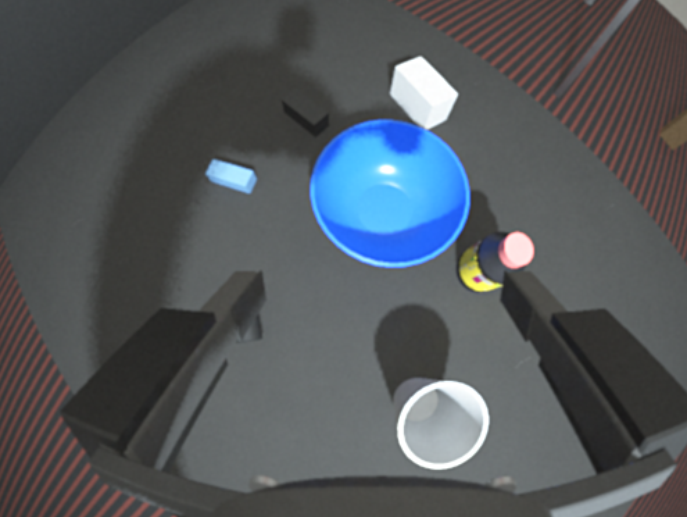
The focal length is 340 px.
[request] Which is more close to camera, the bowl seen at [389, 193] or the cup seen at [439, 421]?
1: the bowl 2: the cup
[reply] 2
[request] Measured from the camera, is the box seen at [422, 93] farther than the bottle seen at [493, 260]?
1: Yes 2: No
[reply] 1
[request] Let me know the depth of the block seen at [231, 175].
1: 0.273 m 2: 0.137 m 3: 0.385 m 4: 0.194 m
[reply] 3
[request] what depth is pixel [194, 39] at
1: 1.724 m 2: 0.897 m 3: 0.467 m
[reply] 3
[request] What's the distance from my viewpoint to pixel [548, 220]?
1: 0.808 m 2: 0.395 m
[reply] 2
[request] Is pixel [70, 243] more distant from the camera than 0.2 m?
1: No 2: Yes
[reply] 2
